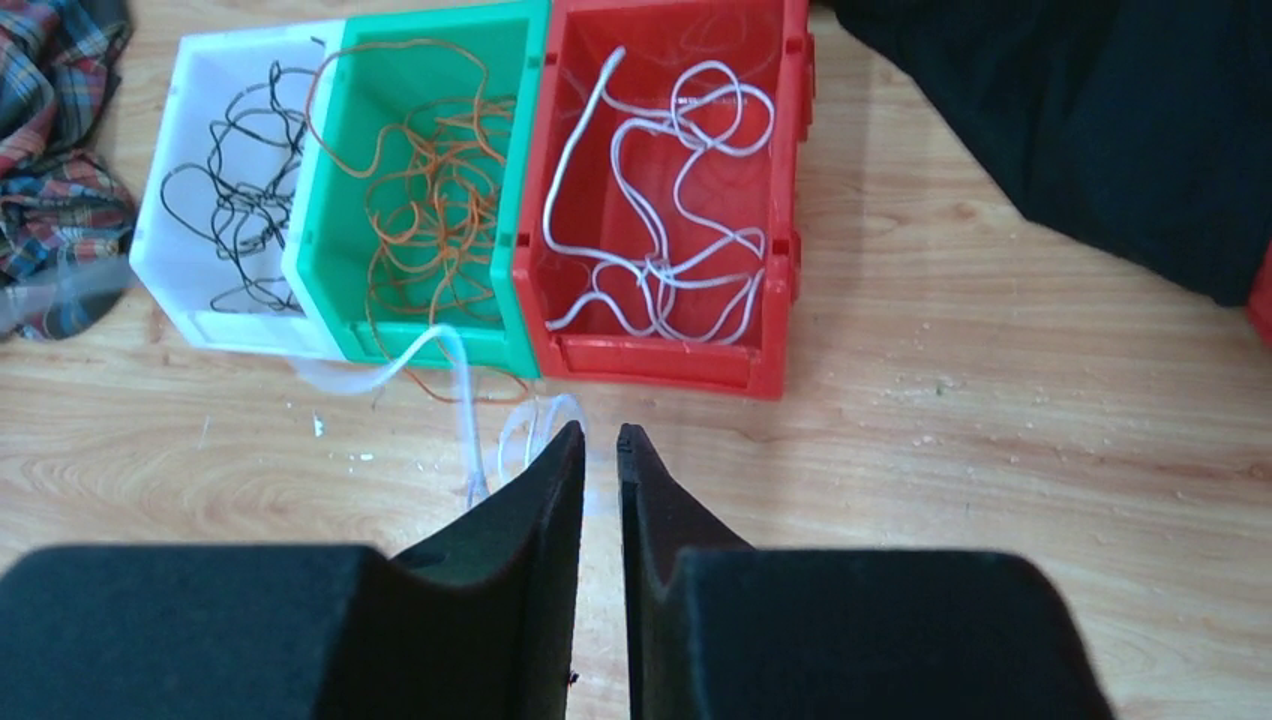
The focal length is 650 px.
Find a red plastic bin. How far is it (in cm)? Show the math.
Pixel: (749, 33)
Endpoints: (527, 176), (794, 200)
Apparent size = √((794 - 527)² + (200 - 176)²) = 268 px
Actual size ≈ 11.9 cm
Distance = focal length · actual size / apparent size = 650 · 11.9 / 268 = 28.9 cm
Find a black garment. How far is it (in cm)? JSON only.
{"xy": [1101, 96], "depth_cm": 25.0}
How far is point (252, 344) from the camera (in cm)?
38.3
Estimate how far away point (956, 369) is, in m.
0.30
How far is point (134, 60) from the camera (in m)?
0.51
